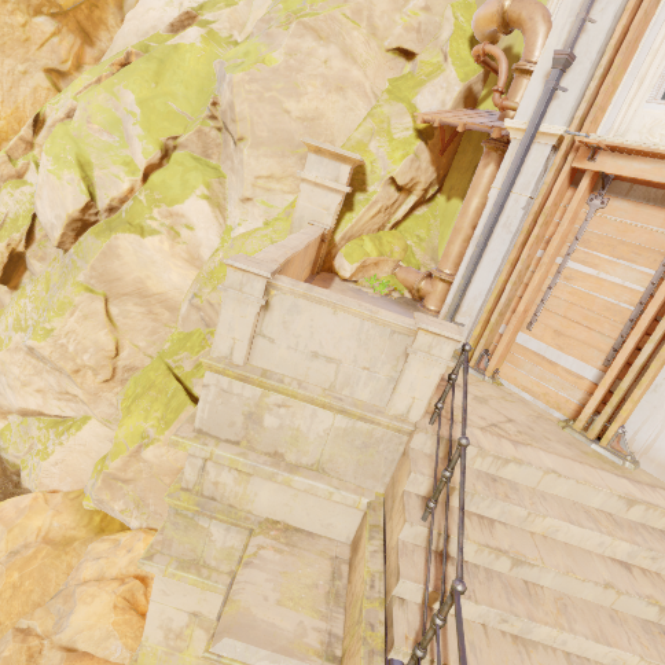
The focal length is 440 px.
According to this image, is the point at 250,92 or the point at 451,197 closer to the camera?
the point at 250,92

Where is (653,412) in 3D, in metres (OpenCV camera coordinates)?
(4.15, 1.06, 5.69)

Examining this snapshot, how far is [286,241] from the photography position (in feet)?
23.0

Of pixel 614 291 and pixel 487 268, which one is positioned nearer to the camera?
pixel 614 291

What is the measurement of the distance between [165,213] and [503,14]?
8.55 metres

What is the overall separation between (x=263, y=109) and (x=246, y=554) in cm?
971

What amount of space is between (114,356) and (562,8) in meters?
11.5

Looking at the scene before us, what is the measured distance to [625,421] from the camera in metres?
5.86

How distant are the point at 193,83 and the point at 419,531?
12.4 meters

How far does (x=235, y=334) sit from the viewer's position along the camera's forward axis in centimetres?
477

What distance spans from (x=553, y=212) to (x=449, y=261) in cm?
362

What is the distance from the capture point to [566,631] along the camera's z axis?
358 centimetres

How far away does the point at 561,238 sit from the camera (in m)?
6.44

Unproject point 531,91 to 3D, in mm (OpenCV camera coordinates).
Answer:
(2908, -3501, 6815)

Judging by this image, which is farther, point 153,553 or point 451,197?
point 451,197

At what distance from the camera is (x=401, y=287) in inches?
442

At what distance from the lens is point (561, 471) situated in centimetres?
477

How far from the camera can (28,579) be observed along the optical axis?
9.53 metres

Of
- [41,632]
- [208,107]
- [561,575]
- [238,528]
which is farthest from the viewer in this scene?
[208,107]

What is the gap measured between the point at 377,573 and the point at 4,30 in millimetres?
16012

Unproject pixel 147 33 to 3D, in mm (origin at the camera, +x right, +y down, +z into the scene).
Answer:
(-5271, -8425, 13158)

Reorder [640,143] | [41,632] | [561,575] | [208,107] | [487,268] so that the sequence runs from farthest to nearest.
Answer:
[208,107]
[41,632]
[487,268]
[640,143]
[561,575]

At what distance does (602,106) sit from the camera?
6138mm
